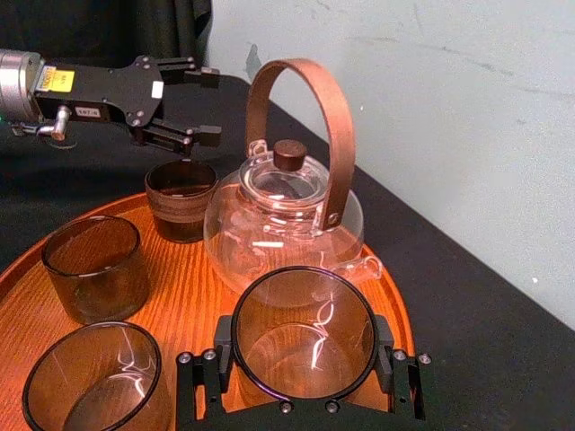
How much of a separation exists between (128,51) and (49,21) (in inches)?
6.75

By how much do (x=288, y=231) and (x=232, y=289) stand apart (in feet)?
0.272

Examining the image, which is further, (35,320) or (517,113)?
(517,113)

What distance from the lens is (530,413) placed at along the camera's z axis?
257 millimetres

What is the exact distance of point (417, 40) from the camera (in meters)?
0.392

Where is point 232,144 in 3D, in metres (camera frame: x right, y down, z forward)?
(-0.089, -0.120, 0.551)

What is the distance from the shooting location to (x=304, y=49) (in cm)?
57.7

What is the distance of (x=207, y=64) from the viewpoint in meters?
0.976

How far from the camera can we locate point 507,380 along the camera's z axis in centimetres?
27.6

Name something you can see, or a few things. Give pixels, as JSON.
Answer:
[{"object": "smoky-brown clear cylindrical glass", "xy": [305, 335]}]

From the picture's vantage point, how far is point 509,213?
35.4 cm

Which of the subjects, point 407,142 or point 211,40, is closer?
point 407,142

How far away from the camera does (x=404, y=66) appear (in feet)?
1.368

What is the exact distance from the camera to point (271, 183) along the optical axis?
0.932 ft

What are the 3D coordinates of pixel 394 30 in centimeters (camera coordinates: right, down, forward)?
(12.5, -22.5, 41.5)

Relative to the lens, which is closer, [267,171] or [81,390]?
[81,390]

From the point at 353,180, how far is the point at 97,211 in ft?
1.060

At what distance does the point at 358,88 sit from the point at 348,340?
400mm
